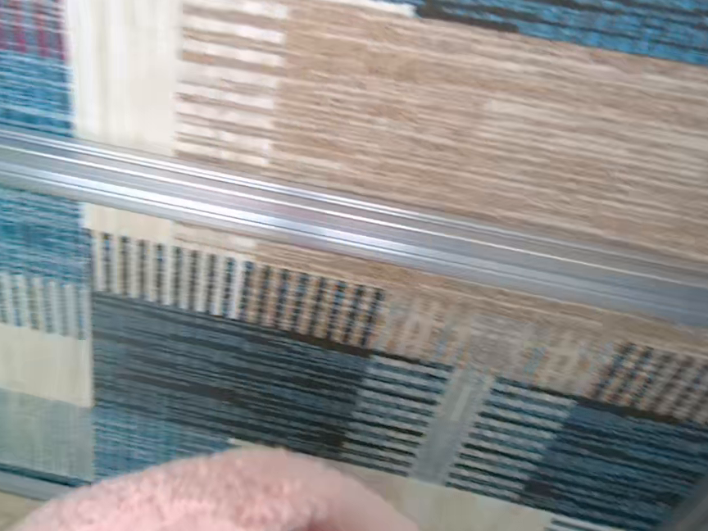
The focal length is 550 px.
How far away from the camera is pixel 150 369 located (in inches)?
19.59

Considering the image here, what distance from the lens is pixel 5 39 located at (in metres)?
0.322

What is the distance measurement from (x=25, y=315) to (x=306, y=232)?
28.7 cm

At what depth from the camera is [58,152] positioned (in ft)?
1.159

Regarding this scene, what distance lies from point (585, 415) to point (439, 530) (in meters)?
0.198

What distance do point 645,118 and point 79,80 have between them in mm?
354

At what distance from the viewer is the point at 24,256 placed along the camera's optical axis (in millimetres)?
428

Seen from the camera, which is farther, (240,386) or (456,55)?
(240,386)

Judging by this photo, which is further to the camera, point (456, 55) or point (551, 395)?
point (551, 395)

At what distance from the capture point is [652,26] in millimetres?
333

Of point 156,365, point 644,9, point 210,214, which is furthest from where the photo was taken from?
point 156,365

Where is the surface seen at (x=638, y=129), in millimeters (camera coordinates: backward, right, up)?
(-367, 164, 77)

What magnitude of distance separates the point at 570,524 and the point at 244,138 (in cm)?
47.7

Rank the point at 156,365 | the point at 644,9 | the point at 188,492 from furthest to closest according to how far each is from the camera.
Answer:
the point at 156,365 → the point at 644,9 → the point at 188,492

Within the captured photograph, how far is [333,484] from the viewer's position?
10.0 centimetres

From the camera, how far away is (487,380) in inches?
19.61

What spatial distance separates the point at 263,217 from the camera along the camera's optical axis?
374 mm

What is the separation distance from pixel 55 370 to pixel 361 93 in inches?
15.17

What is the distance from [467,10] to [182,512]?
0.304 metres

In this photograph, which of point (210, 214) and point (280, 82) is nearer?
point (280, 82)

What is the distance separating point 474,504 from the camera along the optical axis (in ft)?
1.919

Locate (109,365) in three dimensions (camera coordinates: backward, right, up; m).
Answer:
(-0.496, -0.235, -0.089)

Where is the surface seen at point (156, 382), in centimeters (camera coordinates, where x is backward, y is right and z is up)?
(-50.6, -19.2, -10.4)
